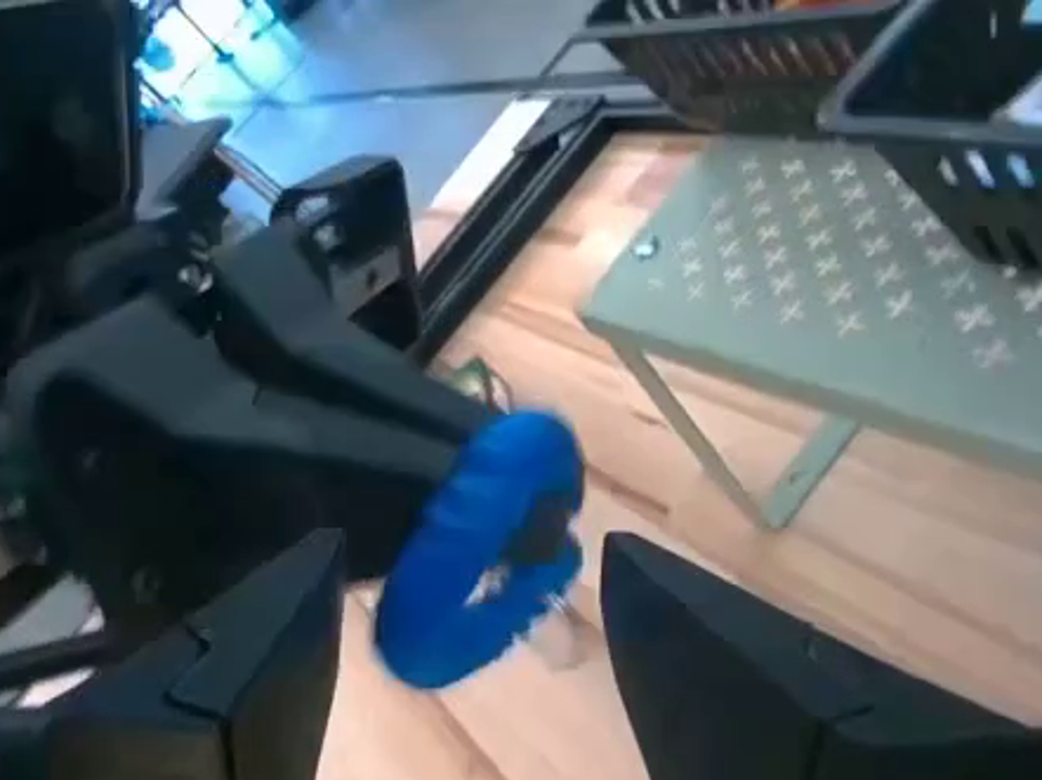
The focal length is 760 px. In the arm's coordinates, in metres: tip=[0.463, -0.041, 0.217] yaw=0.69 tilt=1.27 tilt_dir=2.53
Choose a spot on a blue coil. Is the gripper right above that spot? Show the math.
Blue coil: pixel (479, 547)
Where the gripper would land: (490, 559)
Error right in the image ~ -0.001 m
Error up in the image ~ 0.002 m
Image right, in the arm's axes = (cos(yaw), sin(yaw)) = (cos(0.69), sin(0.69)) = (0.771, 0.637)
Image up, in the arm's axes = (-sin(yaw), cos(yaw)) = (-0.637, 0.771)
Move = error right * image right + error up * image up = -0.001 * (0.771, 0.637) + 0.002 * (-0.637, 0.771) = (-0.002, 0.001) m
New position = tip + move = (0.463, -0.041) + (-0.002, 0.001) = (0.461, -0.040) m
Length of the move = sqrt((-0.002)**2 + 0.001**2) = 0.002 m
Lined up (within 0.02 m)? 0.002 < 0.02, so yes
